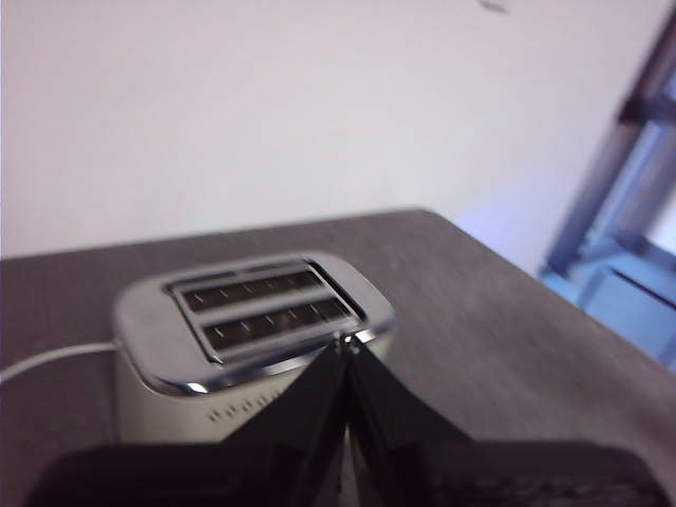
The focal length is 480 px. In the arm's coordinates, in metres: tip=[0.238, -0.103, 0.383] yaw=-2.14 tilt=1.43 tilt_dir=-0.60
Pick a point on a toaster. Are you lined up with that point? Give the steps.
Toaster: at (214, 338)
Where the gripper would land if lowered straight down: below the image
Offset right in the image ≈ -0.076 m
Offset up in the image ≈ 0.211 m
Image right, in the arm's axes = (cos(yaw), sin(yaw)) = (cos(-2.14), sin(-2.14)) = (-0.539, -0.842)
Image up, in the arm's axes = (-sin(yaw), cos(yaw)) = (0.842, -0.539)
Move = offset right · image right + offset up · image up = -0.076 · (-0.539, -0.842) + 0.211 · (0.842, -0.539) = (0.219, -0.050) m
Target = tip + move = (0.238, -0.103) + (0.219, -0.050) = (0.457, -0.153) m
Length of the move = √(0.219² + (-0.050)²) = 0.225 m
Lined up (within 0.02 m)? 0.225 ≥ 0.02, so no
